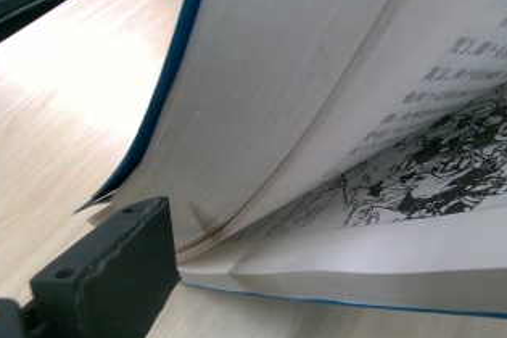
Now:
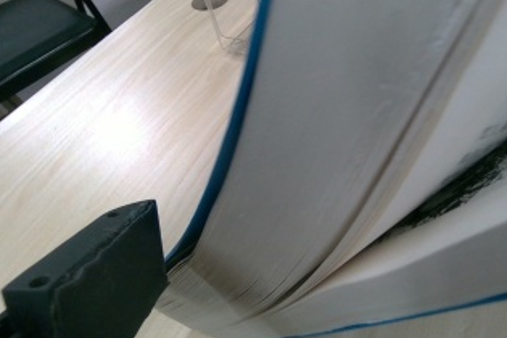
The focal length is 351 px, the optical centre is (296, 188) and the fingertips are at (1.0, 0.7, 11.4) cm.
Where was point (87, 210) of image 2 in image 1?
[79, 144]
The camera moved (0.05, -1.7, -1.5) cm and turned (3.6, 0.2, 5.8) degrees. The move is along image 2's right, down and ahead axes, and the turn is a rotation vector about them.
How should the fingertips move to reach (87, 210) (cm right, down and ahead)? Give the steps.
In image 1: (79, 144)
Lens distortion: small
With the camera's turn undone = (79, 144) rotated by (-3.6, -0.2, -5.8) degrees = (76, 188)
Parallax in y = 188 - 210 = -22 px
Pixels from centre = 188 - 188 = 0 px
Depth = (focal length × move down - pixels from centre × move ahead) / parallax = (351 × (-1.7) - 0 × (-1.5)) / (-22) = (-596.7 - 0) / (-22) = -596.7 / (-22) = 27.1 cm
Right of the camera ≈ -16.3 cm
Down from the camera ≈ 1.7 cm
From the fingertips = (right, down, depth) - fingertips = (-16.3, 1.7, 27.1) - (1.0, 0.7, 11.4) = (-17.3, 1.0, 15.7) cm
Between the fingers? no
